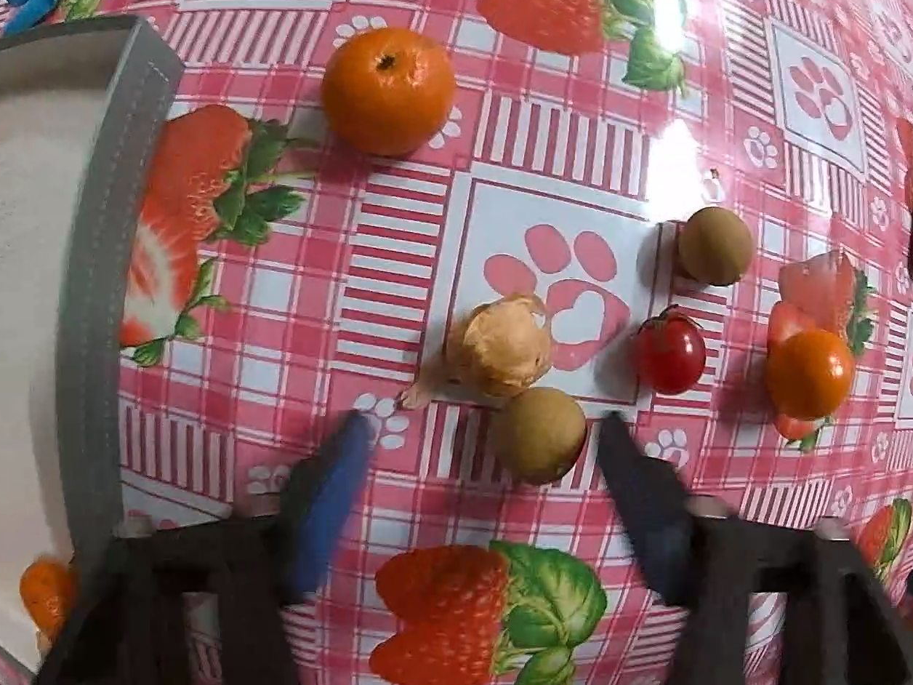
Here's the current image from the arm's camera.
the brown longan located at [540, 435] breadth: 3 centimetres
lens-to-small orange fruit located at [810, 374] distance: 12 centimetres
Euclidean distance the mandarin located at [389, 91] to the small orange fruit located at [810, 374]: 16 centimetres
